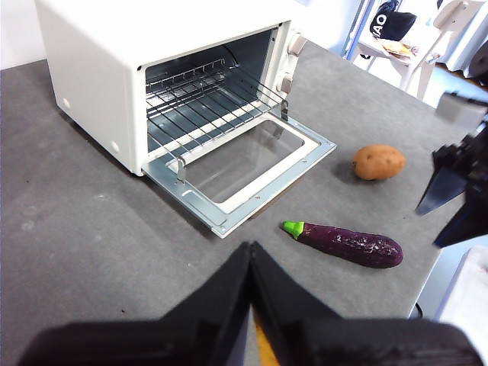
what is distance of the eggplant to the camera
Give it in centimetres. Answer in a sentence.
The picture puts the eggplant at a depth of 48 cm.

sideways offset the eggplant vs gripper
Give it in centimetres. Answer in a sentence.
The left/right displacement of the eggplant relative to the tool tip is 13 cm right.

